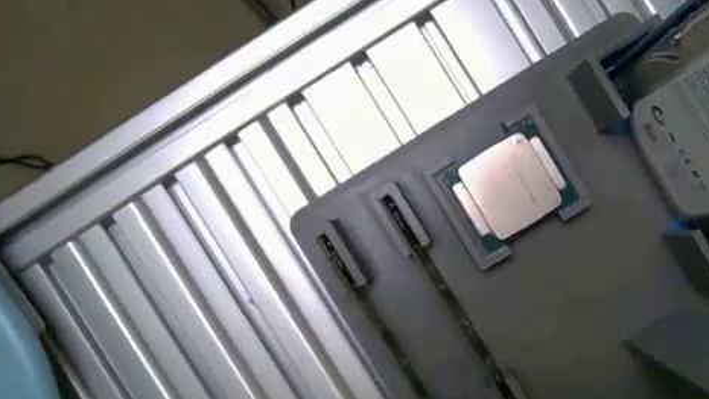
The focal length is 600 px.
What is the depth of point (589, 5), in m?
0.31
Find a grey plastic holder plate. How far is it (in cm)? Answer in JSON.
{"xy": [583, 279], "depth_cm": 30.6}
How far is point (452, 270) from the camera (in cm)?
30.7
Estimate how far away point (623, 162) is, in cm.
30.4
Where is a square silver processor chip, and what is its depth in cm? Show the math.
Pixel: (511, 185)
Opposite edges: (467, 213), (553, 160)
Size in the image = √((553 − 467)² + (213 − 160)²) = 101 px
Actual size ≈ 4.9 cm
Distance from the camera = focal length × actual size / size in the image = 600 × 4.9 / 101 = 29.1 cm
